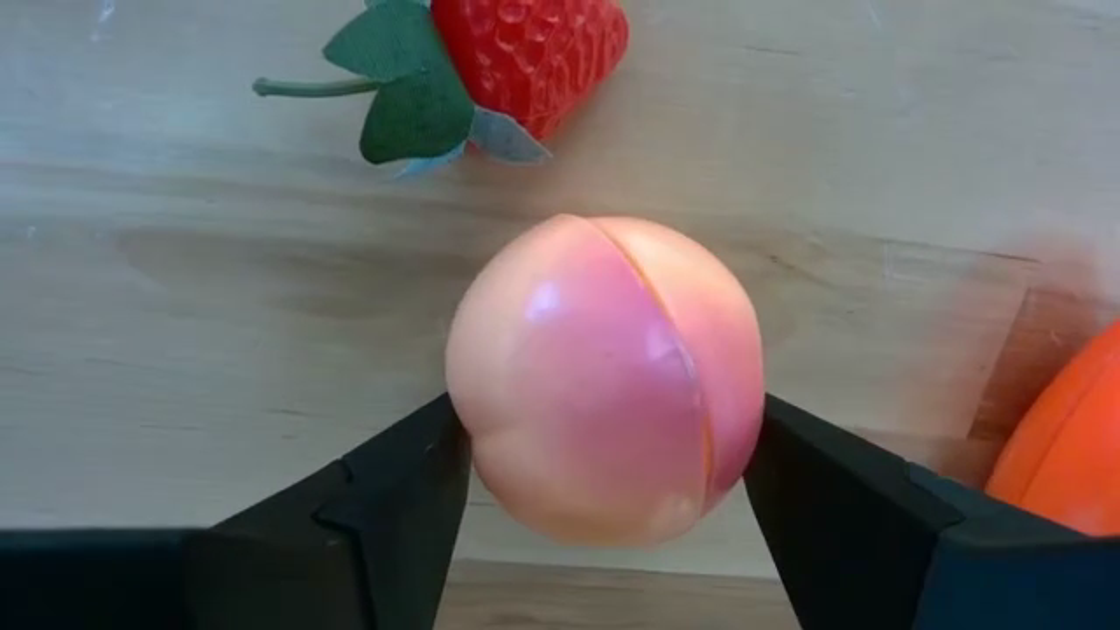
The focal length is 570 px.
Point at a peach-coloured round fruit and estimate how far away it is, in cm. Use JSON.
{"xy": [602, 394], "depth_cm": 8.0}
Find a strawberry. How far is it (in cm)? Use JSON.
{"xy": [524, 51], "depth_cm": 7.3}
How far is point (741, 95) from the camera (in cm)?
10.3
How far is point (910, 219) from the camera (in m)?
0.11
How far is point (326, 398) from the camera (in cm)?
11.6
